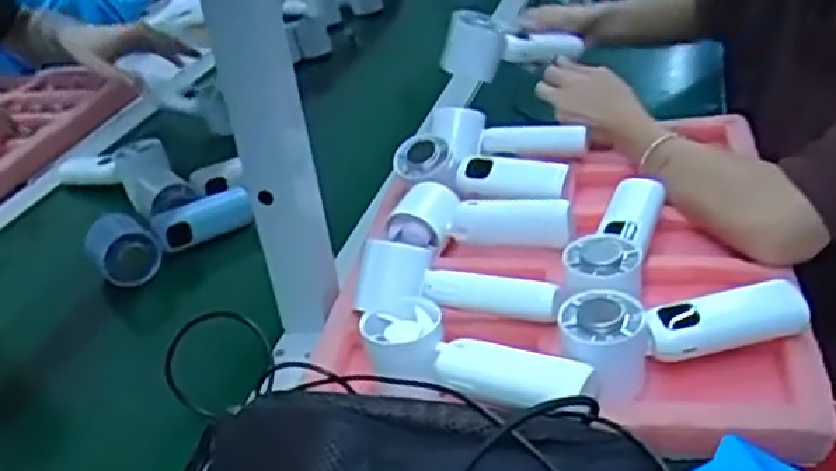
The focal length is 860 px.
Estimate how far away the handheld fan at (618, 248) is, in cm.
63.6
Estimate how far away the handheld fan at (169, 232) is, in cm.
81.1
